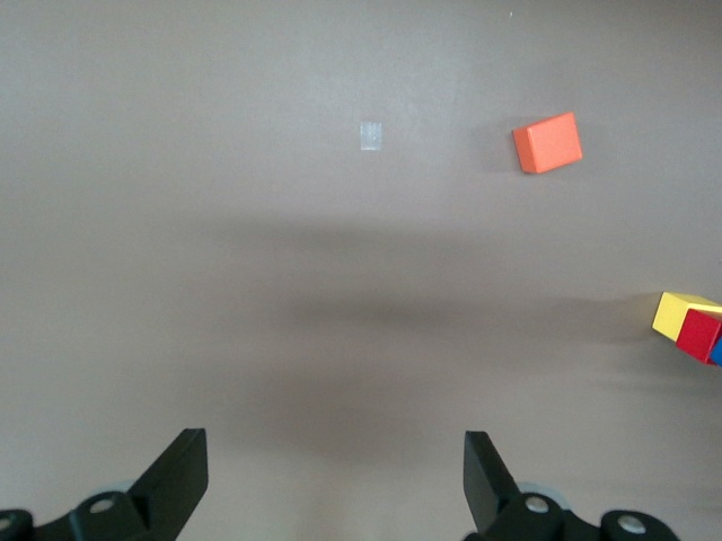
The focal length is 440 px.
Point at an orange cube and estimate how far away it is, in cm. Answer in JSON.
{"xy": [547, 143], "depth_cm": 45.2}
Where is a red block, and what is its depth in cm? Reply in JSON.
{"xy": [701, 333], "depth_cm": 46.9}
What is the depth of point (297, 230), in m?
0.522
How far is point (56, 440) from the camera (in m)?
0.606
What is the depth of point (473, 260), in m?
0.531
